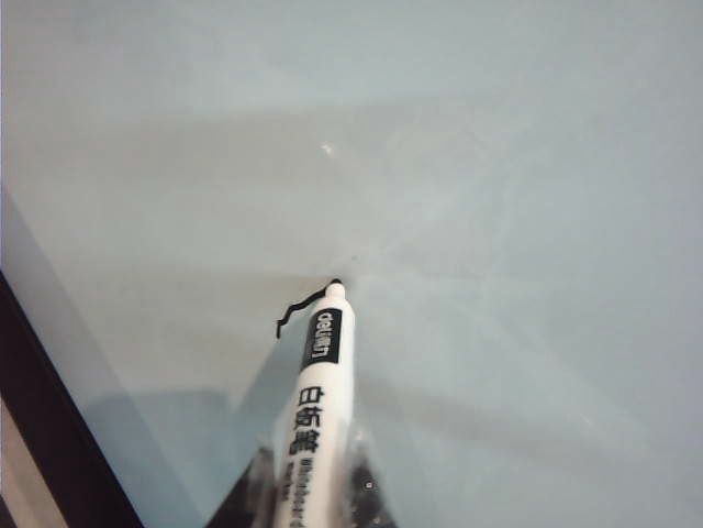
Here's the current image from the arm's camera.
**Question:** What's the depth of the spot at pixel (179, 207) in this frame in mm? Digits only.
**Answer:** 243

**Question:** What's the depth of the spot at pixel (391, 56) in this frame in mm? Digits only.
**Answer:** 195

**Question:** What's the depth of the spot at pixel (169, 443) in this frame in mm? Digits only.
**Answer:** 283

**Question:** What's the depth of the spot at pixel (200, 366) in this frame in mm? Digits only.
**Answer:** 254

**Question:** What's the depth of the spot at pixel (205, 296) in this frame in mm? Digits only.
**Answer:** 244

